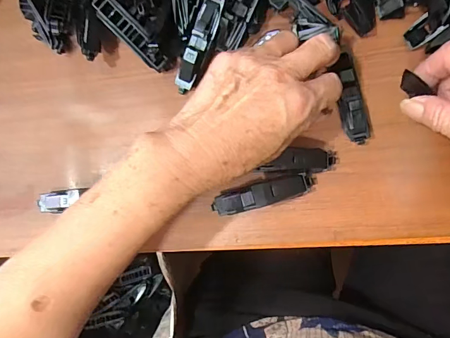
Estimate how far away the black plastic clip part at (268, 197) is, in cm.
30.1
